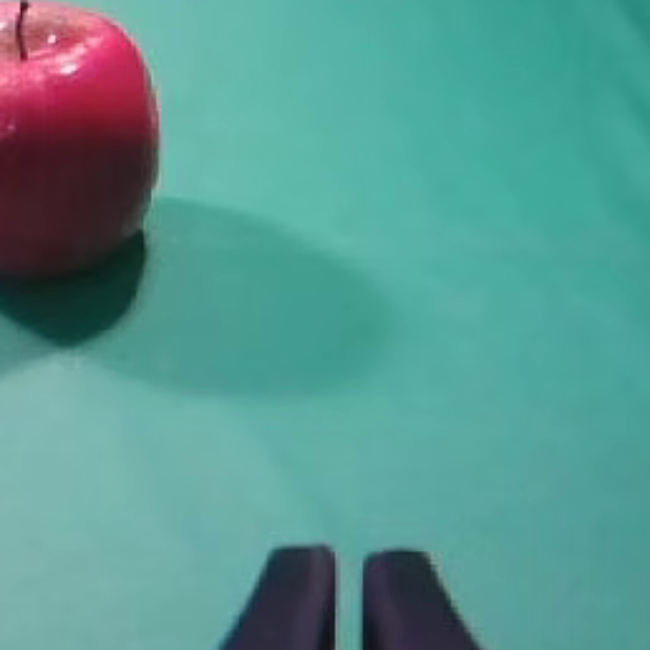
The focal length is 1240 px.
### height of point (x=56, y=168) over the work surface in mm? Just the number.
49

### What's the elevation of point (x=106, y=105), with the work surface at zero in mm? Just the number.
60

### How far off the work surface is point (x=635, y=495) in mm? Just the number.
0

